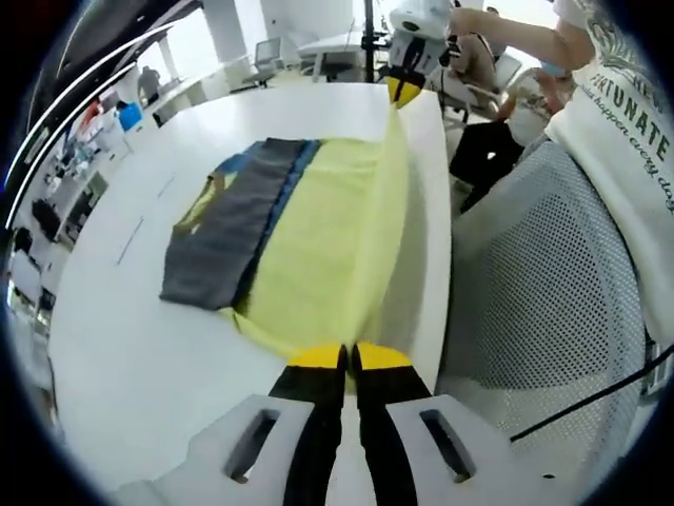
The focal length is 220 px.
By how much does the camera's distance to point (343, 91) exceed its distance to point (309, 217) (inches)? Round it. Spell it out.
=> Ten inches.
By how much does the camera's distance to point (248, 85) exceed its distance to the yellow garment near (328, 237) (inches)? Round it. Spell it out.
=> One hundred five inches.
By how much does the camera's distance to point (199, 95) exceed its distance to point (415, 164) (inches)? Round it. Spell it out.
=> Sixty-one inches.
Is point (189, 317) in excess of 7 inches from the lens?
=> Yes.
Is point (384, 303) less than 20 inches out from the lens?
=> Yes.
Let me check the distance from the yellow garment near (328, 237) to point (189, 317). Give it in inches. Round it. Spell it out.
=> Eight inches.
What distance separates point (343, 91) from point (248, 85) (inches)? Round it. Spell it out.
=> One hundred fifty-three inches.
